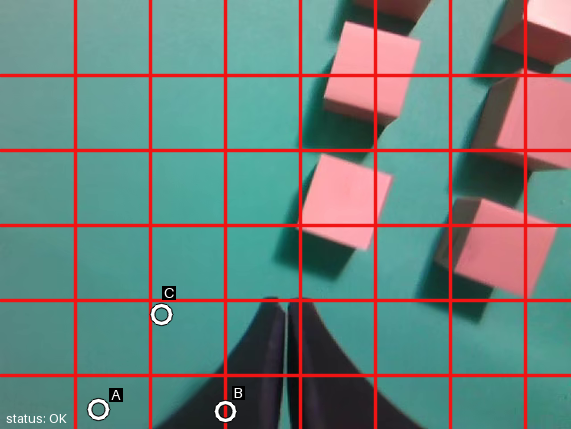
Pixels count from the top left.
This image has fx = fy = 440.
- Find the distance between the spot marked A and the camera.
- 8.3 inches
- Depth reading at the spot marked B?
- 2.7 inches
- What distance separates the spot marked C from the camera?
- 8.1 inches
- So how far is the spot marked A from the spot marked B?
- 6.9 inches
